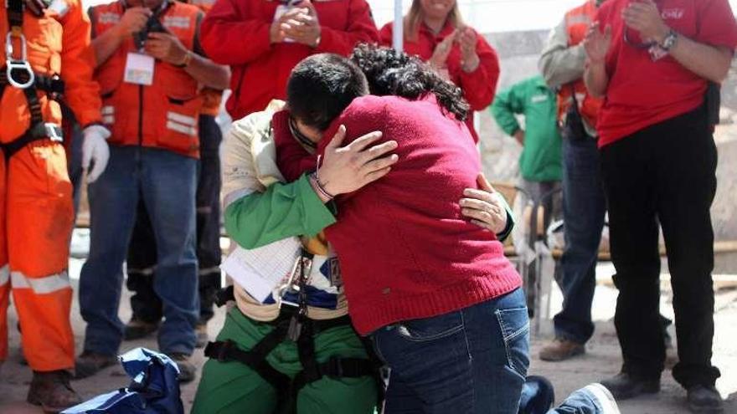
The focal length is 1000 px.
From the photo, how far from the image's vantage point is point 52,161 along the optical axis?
4039mm

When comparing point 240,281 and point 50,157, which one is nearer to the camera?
point 240,281

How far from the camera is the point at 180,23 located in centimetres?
490

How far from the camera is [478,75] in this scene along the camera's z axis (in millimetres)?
4957

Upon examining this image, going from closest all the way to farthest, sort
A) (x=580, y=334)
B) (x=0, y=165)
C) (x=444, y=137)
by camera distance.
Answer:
(x=444, y=137)
(x=0, y=165)
(x=580, y=334)

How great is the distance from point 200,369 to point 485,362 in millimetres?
2355

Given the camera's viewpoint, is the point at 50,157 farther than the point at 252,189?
Yes

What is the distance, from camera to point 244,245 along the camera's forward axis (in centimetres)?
297

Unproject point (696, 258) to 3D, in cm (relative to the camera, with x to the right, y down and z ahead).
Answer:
(135, 21, 413)

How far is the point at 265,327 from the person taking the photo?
312cm

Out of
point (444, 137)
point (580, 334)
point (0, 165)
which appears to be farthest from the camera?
point (580, 334)

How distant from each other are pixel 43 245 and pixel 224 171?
48.5 inches

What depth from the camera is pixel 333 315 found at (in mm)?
3137

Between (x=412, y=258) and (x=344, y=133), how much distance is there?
1.28 ft

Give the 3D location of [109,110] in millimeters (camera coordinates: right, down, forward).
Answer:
(-1213, -451, 4695)

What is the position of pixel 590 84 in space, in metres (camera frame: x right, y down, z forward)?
(1.01, -0.56, 4.55)

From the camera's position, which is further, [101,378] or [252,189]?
[101,378]

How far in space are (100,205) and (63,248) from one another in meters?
0.68

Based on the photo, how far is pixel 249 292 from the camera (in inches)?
121

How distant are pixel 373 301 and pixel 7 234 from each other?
1.92 m

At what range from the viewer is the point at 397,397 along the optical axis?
3.09 meters

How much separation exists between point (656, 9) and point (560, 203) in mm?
3033

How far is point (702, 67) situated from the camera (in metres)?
4.11
